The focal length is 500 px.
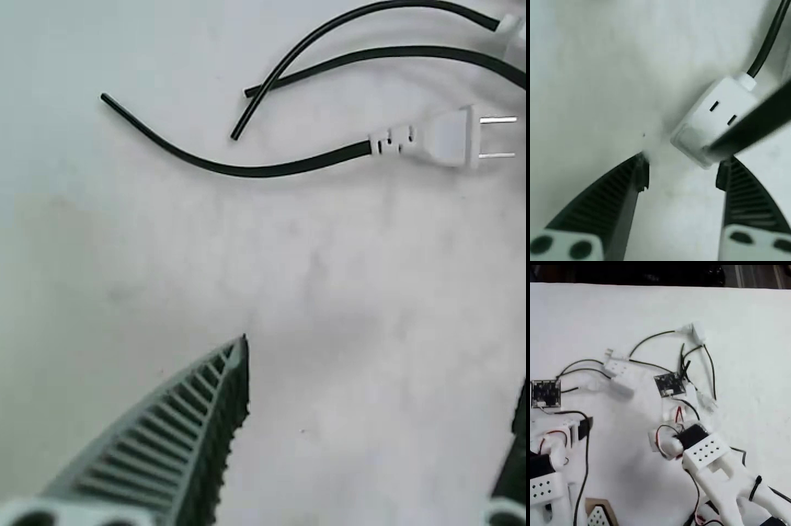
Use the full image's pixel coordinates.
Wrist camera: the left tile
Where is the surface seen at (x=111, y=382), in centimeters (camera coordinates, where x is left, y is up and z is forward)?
(5.3, -4.2, 17.5)

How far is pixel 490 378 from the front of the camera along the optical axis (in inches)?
6.25

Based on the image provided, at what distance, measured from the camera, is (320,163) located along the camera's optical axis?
0.174 metres

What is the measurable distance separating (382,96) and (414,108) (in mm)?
13

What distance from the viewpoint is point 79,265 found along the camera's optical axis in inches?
7.40

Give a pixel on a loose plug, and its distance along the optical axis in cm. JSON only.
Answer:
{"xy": [443, 138], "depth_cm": 16.6}

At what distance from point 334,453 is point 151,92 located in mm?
153

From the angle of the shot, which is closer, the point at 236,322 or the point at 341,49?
the point at 236,322

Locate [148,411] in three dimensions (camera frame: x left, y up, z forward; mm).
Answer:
(22, -29, 97)

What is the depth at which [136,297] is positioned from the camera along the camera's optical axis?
0.181 metres

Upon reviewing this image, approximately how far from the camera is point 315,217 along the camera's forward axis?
179mm

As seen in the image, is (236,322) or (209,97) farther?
(209,97)

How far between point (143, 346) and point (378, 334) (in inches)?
3.22

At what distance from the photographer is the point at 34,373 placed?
0.181 m

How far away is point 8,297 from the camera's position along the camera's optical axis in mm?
189

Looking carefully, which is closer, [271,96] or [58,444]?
[58,444]

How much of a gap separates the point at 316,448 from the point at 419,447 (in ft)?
0.105

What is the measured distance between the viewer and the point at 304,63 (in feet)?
0.641
